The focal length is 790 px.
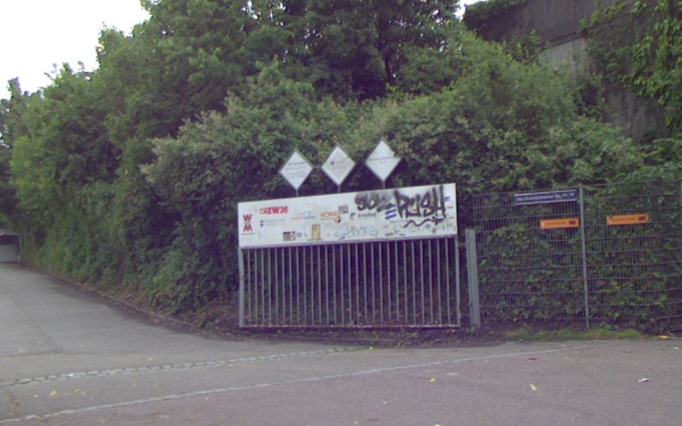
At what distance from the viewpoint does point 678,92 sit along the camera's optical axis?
1743 centimetres

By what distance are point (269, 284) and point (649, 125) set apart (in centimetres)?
926

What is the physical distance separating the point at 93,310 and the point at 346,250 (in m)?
8.44

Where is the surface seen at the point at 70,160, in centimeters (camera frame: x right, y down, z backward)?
(-927, -174, -2646)

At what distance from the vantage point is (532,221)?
1365 cm

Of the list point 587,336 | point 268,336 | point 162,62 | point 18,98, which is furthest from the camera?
point 18,98

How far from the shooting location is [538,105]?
46.3ft

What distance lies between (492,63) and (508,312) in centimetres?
463

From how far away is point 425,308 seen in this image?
1376 cm

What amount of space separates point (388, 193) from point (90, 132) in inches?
678

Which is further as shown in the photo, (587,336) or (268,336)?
(268,336)

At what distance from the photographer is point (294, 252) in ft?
51.6

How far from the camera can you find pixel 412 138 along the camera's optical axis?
1425 cm

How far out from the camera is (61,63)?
32.9 m

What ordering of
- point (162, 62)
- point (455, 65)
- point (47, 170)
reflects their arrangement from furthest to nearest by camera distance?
point (47, 170) > point (162, 62) > point (455, 65)

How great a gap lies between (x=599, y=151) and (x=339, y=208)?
179 inches

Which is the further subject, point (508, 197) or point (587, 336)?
point (508, 197)

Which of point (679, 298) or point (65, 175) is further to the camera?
point (65, 175)

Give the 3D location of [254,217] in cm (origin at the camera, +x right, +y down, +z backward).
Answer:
(-172, 9, -1529)

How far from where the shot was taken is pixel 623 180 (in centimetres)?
1242

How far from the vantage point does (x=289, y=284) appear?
630 inches

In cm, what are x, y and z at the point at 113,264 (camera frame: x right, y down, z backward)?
(-750, 164, -2533)

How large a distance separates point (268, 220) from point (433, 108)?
3770 mm
